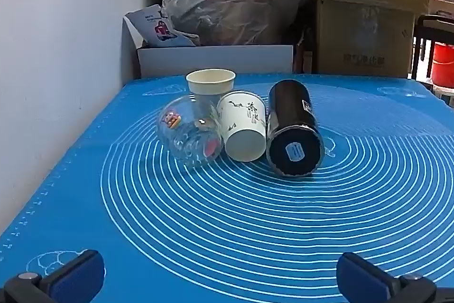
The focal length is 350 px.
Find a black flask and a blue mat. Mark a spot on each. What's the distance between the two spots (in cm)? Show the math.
Black flask: pixel (292, 130), depth ≈ 37.9 cm
Blue mat: pixel (221, 230), depth ≈ 33.3 cm
Gap in the image plane ≈ 12.7 cm
Depth gap = 37.9 - 33.3 = 4.6 cm
Straight-line distance = √(gap in the image plane² + depth gap²) = √(12.7² + 4.6²) = 13.5 cm
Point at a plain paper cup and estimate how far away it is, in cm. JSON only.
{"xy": [209, 86], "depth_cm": 46.1}
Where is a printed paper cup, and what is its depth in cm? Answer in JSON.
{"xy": [244, 133], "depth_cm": 41.4}
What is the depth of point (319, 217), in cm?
34.3
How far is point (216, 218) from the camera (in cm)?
34.9
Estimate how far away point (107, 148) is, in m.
0.489
